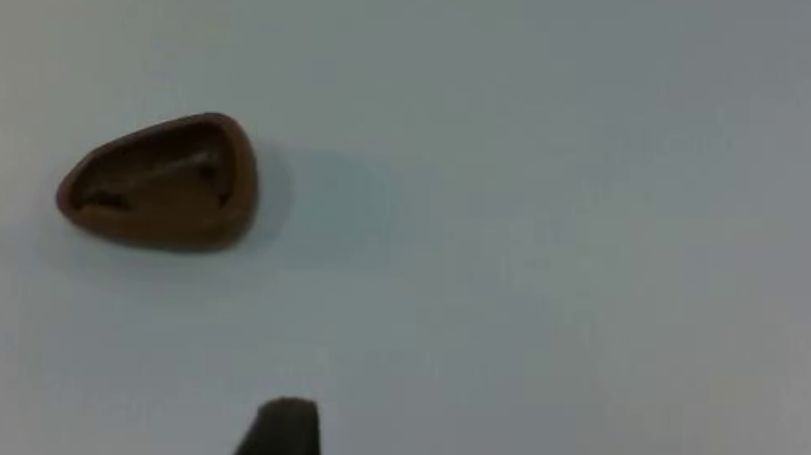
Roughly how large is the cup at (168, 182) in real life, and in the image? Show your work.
Real size ≈ 9.6 cm
Edges: (62, 182), (258, 182)
Size in the image = 258 − 62 = 196 px
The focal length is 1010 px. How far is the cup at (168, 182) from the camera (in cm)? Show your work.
Depth = focal length × real size / size in the image = 1010 × 9.6 / 196 = 49.5 cm
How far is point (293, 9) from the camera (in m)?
0.597
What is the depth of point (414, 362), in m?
0.441
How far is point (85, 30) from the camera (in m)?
0.592
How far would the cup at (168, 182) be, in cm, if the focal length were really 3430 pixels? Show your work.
Depth = focal length × real size / size in the image = 3430 × 9.6 / 196 = 168.0 cm
